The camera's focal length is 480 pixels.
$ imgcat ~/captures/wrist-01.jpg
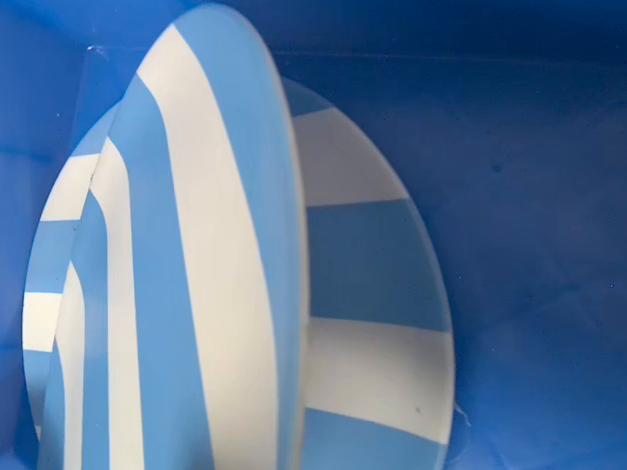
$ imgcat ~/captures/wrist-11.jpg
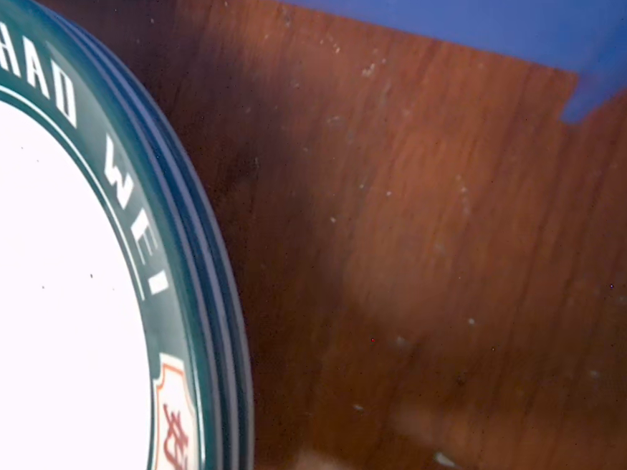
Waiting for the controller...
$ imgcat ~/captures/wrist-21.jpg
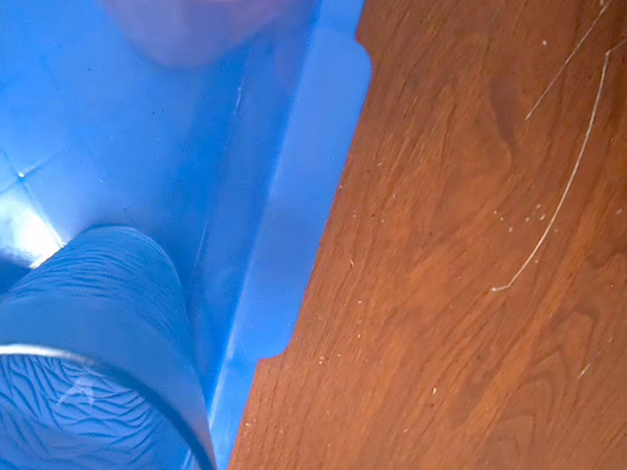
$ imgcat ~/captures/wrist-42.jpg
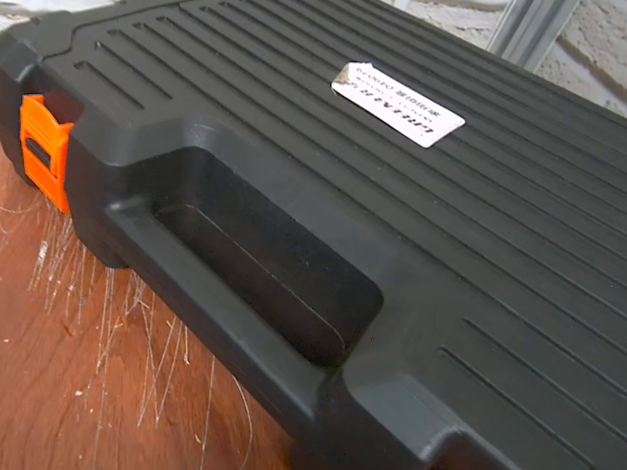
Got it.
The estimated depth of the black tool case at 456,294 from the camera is 18.7cm.
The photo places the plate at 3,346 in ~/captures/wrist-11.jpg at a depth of 13.1cm.
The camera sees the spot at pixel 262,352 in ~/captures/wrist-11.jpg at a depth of 12.3cm.
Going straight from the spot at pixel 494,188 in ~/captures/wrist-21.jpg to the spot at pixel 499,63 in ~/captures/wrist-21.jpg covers 5.5cm.
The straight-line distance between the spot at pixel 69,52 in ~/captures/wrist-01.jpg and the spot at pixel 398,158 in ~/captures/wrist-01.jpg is 16.7cm.
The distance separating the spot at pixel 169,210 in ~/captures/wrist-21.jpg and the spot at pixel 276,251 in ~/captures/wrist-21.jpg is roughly 9.8cm.
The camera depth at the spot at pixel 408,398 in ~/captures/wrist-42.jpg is 15.2cm.
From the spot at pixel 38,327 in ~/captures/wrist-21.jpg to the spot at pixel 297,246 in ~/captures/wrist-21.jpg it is 7.8cm.
